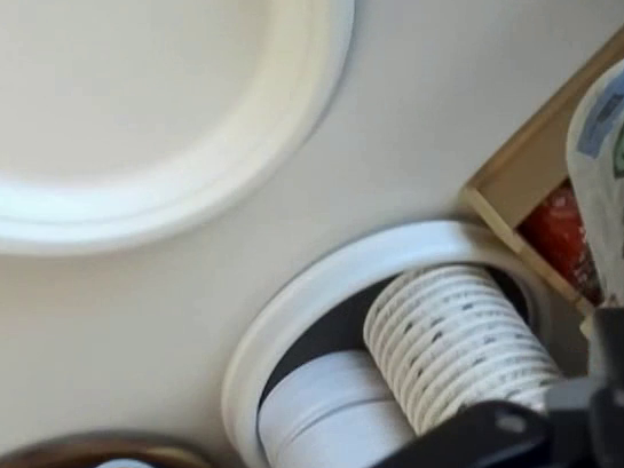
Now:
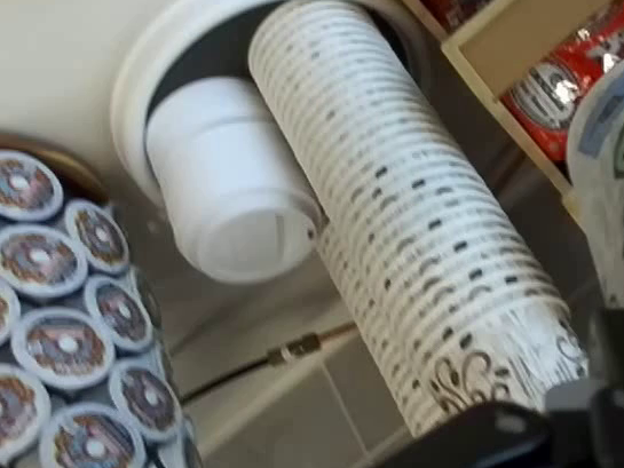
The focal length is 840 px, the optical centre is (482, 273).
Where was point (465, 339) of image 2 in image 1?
out of view
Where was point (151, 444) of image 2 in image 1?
out of view
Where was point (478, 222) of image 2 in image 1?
out of view
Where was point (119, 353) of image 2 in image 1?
out of view
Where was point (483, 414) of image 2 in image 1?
on the gripper
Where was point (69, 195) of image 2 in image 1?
out of view
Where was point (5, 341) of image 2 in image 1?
out of view
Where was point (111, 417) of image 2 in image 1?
out of view
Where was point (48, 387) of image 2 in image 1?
out of view
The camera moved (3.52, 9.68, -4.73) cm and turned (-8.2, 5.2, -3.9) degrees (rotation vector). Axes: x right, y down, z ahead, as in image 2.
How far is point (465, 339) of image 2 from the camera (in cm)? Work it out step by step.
Match in image 1: out of view, so can't triangulate
Depth ≈ 40.7 cm
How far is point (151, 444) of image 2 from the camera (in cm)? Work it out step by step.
Match in image 1: out of view, so can't triangulate
Depth ≈ 44.8 cm
